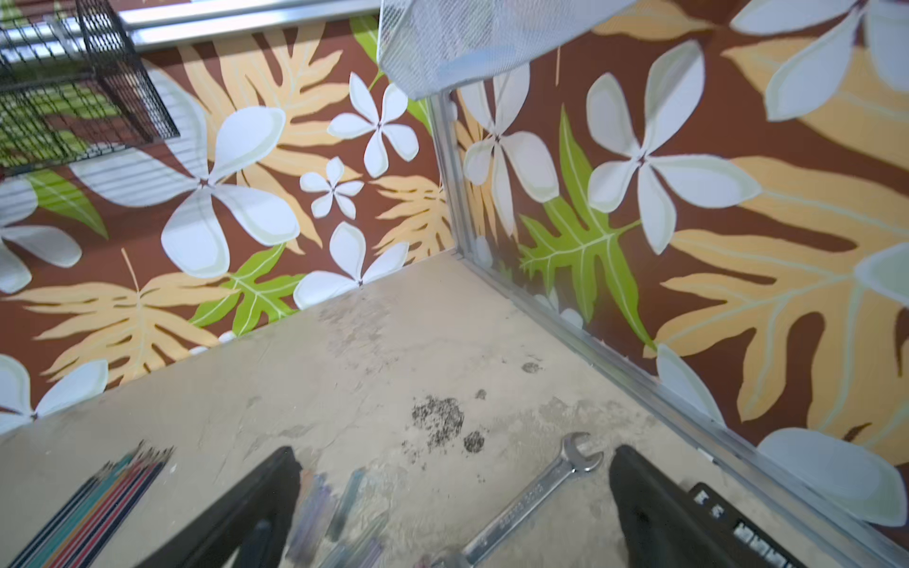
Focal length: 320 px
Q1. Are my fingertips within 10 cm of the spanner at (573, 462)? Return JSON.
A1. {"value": false}

